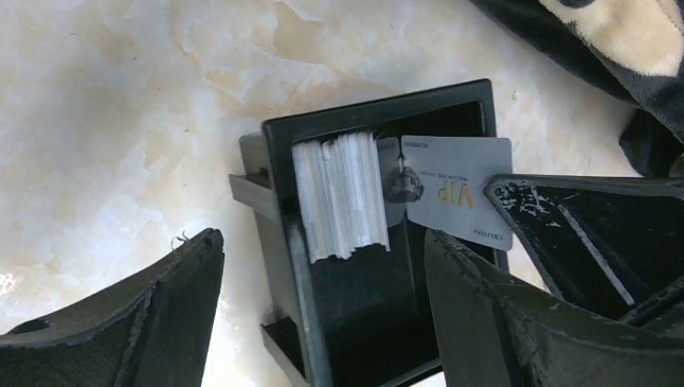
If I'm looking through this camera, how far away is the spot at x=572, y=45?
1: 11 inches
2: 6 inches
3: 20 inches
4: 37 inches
1
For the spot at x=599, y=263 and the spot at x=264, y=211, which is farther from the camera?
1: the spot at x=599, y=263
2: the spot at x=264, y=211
2
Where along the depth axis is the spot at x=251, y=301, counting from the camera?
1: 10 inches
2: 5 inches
1
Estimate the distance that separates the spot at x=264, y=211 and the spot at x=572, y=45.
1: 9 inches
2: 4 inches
1
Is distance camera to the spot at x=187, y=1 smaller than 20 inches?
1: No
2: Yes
2
